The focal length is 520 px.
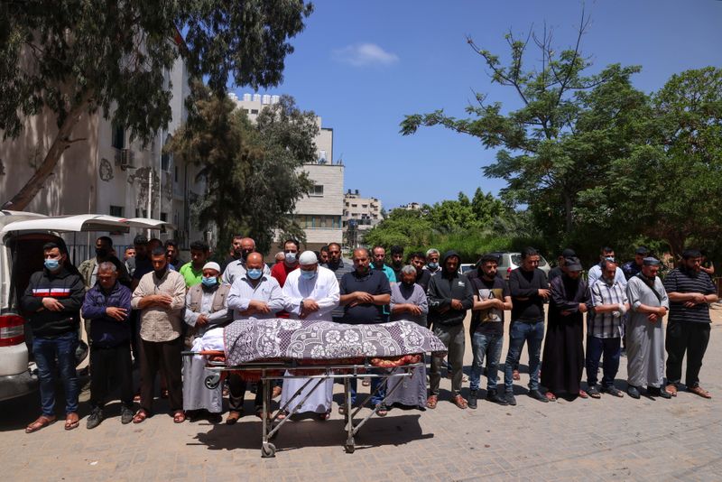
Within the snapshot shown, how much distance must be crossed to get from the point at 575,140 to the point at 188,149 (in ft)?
54.8

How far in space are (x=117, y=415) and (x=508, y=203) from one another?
20920mm

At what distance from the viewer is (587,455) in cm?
488

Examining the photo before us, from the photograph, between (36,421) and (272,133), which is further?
(272,133)

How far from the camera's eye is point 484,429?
553cm

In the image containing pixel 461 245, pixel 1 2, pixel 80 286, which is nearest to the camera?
pixel 80 286

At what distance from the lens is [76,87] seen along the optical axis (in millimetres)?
11414

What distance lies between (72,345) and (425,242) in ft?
114

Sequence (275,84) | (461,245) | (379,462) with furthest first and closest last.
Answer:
(461,245)
(275,84)
(379,462)

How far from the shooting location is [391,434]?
5.36 m

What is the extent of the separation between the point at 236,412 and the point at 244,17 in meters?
10.4

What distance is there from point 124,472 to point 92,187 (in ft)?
42.3

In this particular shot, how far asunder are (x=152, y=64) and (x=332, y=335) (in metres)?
9.82

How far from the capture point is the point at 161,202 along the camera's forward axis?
22.4 m

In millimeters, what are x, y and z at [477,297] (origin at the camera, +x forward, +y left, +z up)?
(6363, -1432, -691)

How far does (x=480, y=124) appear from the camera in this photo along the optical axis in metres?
24.7

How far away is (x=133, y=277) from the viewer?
273 inches

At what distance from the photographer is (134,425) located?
5508 millimetres

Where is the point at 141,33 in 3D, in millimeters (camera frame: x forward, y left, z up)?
(14023, 5935, 5594)

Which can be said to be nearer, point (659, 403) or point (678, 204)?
point (659, 403)

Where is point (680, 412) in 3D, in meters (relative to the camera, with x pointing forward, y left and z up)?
(6.20, -3.82, -2.04)

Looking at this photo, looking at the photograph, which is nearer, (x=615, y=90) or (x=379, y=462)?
(x=379, y=462)

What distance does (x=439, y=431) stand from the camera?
5.47 meters
